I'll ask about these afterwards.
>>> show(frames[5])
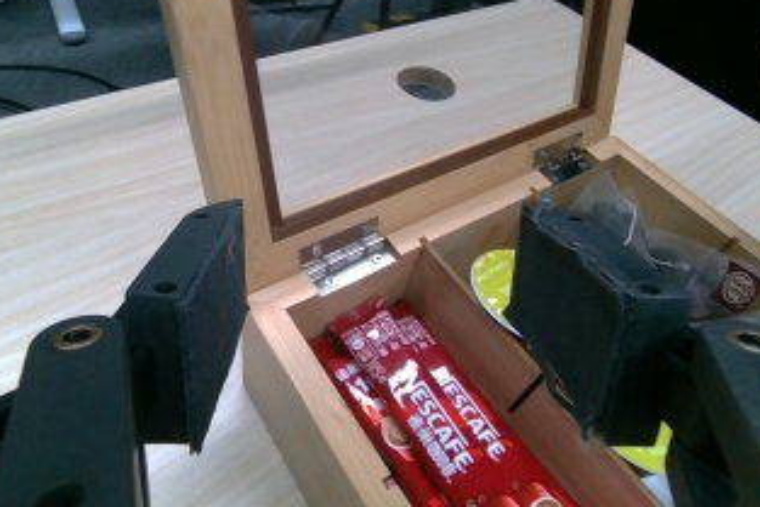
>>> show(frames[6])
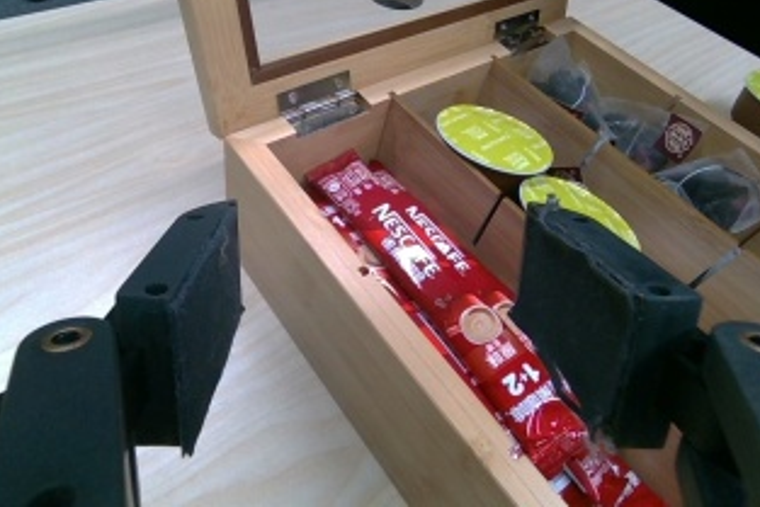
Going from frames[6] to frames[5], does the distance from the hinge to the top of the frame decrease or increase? increase
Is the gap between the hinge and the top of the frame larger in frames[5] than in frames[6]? yes
